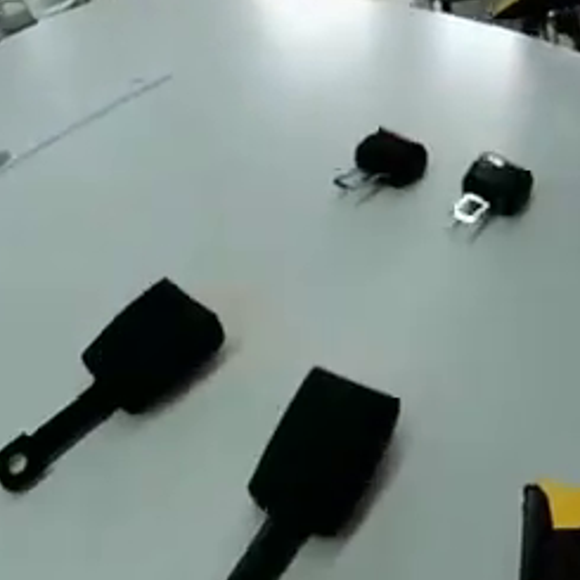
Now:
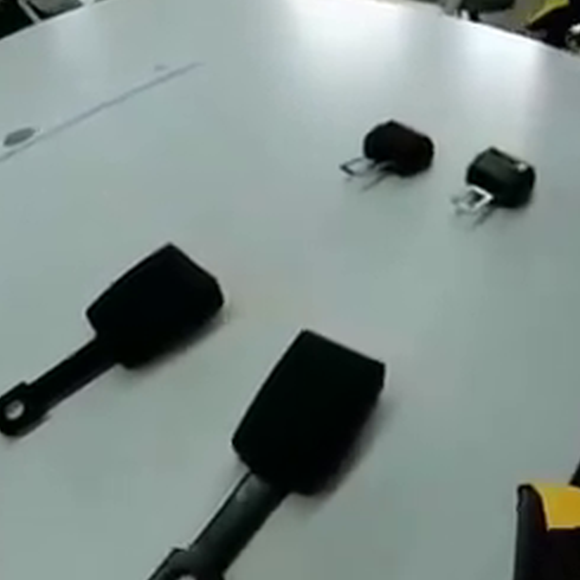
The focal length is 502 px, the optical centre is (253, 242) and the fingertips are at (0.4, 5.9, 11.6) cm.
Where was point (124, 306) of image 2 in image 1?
[121, 348]
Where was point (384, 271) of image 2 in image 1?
[385, 291]
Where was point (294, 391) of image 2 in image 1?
[309, 433]
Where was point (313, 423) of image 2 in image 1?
[331, 465]
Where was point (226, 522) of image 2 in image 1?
[248, 570]
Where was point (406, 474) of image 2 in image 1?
[424, 512]
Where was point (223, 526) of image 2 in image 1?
[246, 574]
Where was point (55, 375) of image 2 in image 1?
[56, 425]
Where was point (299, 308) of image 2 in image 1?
[300, 334]
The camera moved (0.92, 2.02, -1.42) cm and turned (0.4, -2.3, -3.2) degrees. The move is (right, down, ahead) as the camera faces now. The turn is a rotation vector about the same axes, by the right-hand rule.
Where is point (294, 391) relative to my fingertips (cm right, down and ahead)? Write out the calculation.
Same point in image 1: (309, 433)
Lens distortion: too large to triangulate
Depth: about 23.0 cm
Right of the camera: about 2.0 cm
Down from the camera: about 7.1 cm
Offset = (right, down, depth) - fingertips = (2.0, 7.1, 23.0) - (0.4, 5.9, 11.6) = (1.6, 1.2, 11.4) cm
Between the fingers? no
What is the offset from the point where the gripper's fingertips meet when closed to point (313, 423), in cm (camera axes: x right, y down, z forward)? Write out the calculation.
Same point in image 1: (331, 465)
Lens distortion: too large to triangulate
Depth: about 21.6 cm
Right of the camera: about 2.7 cm
Down from the camera: about 8.2 cm
Offset = (right, down, depth) - fingertips = (2.7, 8.2, 21.6) - (0.4, 5.9, 11.6) = (2.3, 2.3, 10.0) cm
Between the fingers? no
